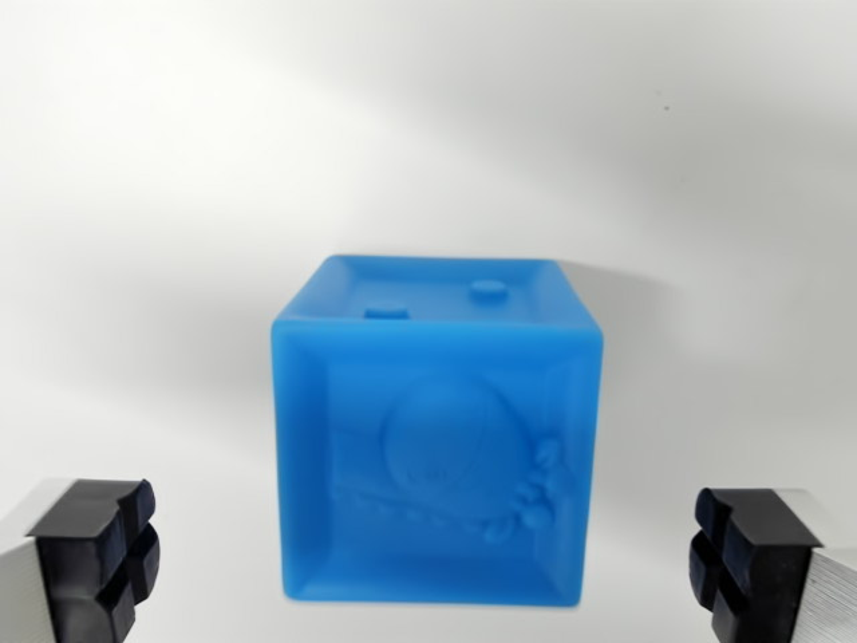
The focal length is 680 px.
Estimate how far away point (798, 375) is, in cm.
16.5
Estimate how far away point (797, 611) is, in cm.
9.1
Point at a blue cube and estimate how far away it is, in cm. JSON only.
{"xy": [435, 381], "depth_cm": 11.4}
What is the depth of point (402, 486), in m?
0.119
